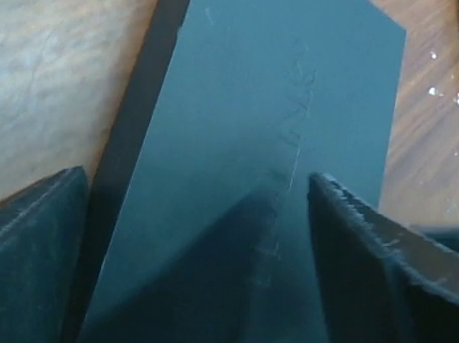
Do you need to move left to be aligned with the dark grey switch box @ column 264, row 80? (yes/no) no
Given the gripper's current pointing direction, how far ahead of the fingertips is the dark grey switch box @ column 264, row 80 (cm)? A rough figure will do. 3 cm from the fingertips.
